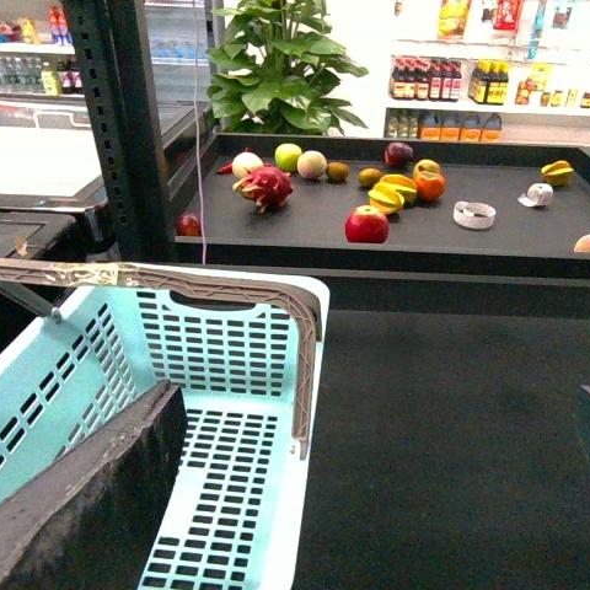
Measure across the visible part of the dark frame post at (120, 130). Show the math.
Physical size ≈ 9.9 cm
Edges: (94, 134), (158, 125)
Size in pixels = √((158 - 94)² + (134 - 125)²) = 65 px
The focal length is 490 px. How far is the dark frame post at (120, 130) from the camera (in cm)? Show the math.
Distance from the camera = focal length · physical size / size in pixels = 490 · 9.9 / 65 = 74.6 cm
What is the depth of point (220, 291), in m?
0.36
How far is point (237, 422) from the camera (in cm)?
64.5
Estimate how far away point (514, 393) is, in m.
0.73
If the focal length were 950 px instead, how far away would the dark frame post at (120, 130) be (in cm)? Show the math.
Distance from the camera = focal length · physical size / size in pixels = 950 · 9.9 / 65 = 144.7 cm
